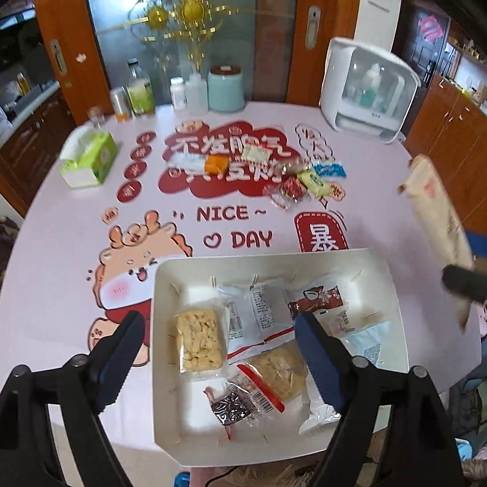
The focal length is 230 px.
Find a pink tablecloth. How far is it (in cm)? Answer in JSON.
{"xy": [69, 240], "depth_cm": 39.7}
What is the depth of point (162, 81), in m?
0.58
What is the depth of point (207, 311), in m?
0.30
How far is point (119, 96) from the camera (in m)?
0.52
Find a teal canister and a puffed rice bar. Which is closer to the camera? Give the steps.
Teal canister: at (225, 88), depth ≈ 51.6 cm
Puffed rice bar: at (200, 343), depth ≈ 28.0 cm
Comparison: 28.0 < 51.6
Closer to the camera: puffed rice bar
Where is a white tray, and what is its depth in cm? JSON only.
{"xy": [384, 270], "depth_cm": 26.3}
